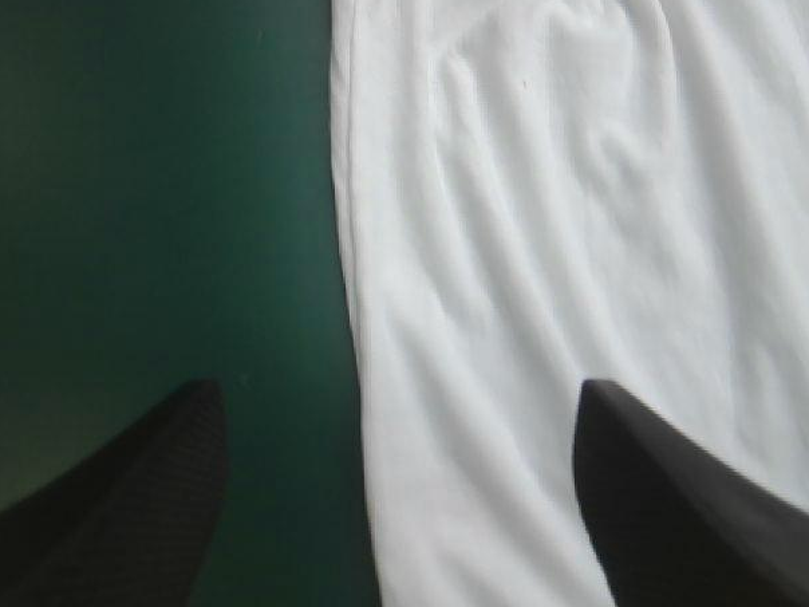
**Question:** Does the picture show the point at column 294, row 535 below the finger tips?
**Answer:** yes

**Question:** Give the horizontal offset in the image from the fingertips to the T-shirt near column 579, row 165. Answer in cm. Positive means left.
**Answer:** -7.3

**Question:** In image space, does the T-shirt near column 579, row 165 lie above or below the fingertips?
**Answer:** above

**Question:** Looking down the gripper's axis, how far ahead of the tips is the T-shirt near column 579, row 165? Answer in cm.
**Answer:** 16.1

